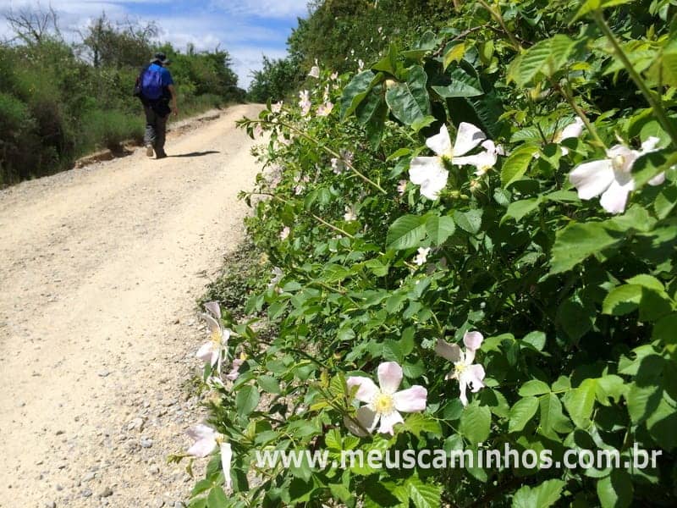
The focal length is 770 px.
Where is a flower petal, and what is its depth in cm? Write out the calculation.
Pixel: (591, 178)
Opposite edges: (575, 186), (612, 168)
Size in pixels = sqrt((612 - 575)^2 + (186 - 168)^2) = 41 px
True size ≈ 2.3 cm
Depth = focal length * true size / size in pixels = 770 * 2.3 / 41 = 43.2 cm
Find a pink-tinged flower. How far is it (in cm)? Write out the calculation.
Pixel: (612, 176)
Opposite edges: (578, 195), (659, 140)
Size in pixels = sqrt((659 - 578)^2 + (195 - 140)^2) = 98 px
True size ≈ 5.4 cm
Depth = focal length * true size / size in pixels = 770 * 5.4 / 98 = 42.4 cm
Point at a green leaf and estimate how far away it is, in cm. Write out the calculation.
Pixel: (580, 244)
Opposite edges: (550, 260), (617, 231)
Size in pixels = sqrt((617 - 550)^2 + (260 - 231)^2) = 73 px
True size ≈ 3.9 cm
Depth = focal length * true size / size in pixels = 770 * 3.9 / 73 = 41.1 cm
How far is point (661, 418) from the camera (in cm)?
41.7
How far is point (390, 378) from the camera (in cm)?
45.8
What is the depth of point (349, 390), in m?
0.458
